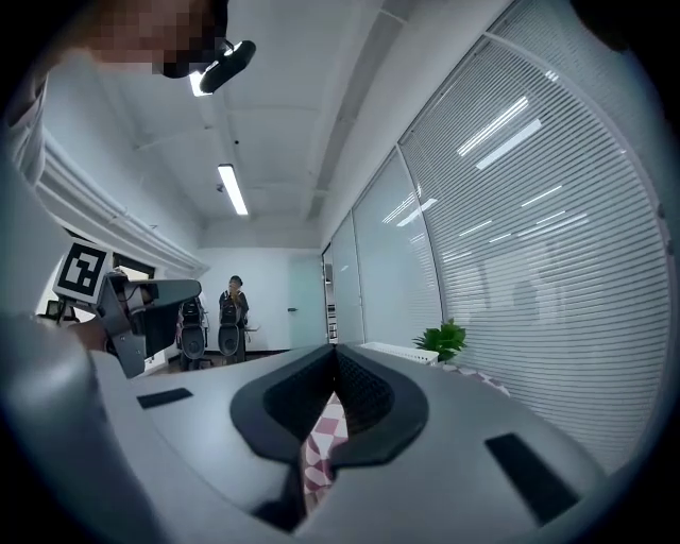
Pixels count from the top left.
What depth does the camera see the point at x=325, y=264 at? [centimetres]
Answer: 418.0 cm, roughly.
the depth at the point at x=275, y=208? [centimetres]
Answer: 385.6 cm from the camera.
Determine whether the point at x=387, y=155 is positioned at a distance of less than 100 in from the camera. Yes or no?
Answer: yes
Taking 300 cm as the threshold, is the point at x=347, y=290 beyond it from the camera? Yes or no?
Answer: no
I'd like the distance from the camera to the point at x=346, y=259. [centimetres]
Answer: Around 242.8 cm.
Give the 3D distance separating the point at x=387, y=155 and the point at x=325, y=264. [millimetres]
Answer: Somewhere around 3136 mm.
